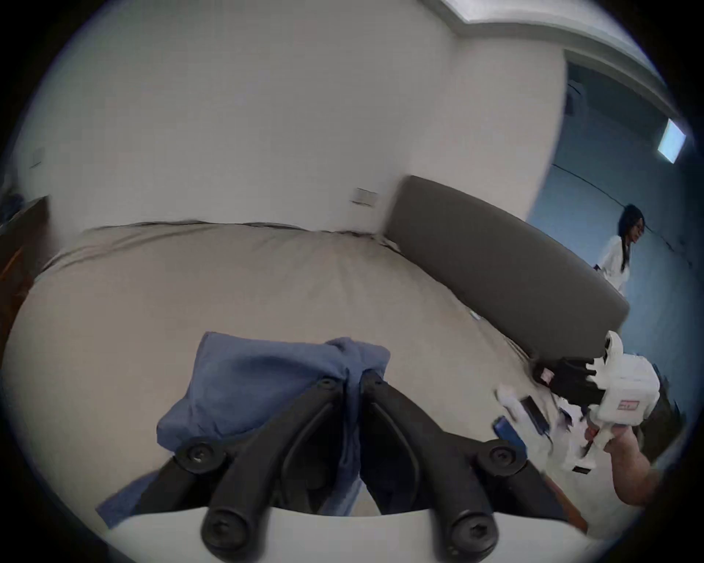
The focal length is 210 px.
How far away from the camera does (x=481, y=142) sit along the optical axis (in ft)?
2.799

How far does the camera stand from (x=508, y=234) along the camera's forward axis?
755mm

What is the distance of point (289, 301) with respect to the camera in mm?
596

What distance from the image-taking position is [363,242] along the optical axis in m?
1.263

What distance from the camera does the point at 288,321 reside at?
1.724 ft

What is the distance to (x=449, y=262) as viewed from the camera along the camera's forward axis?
3.408 ft

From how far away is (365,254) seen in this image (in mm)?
1101

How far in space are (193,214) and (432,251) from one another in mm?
1292

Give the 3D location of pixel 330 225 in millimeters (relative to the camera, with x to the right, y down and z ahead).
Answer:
(-135, -348, 1251)

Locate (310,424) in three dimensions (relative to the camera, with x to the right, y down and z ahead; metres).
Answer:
(-0.016, 0.054, 0.066)

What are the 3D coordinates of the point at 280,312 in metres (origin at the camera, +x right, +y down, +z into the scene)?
(-0.197, 0.083, 0.545)

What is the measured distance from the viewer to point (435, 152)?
1118 millimetres

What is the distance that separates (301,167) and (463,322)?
1.072 metres

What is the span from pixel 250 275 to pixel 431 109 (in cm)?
147.7

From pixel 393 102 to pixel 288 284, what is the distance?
46.37 inches

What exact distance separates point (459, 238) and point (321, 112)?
95.8 cm

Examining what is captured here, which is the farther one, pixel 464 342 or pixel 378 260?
pixel 378 260

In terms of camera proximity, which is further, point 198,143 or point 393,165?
point 393,165

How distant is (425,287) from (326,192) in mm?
744

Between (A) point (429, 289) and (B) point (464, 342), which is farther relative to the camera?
(A) point (429, 289)

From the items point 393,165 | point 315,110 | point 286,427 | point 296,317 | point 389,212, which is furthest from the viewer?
point 389,212

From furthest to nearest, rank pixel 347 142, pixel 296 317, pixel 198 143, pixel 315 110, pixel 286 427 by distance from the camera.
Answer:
pixel 347 142 > pixel 315 110 > pixel 198 143 > pixel 296 317 > pixel 286 427

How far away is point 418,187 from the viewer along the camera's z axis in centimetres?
117.1
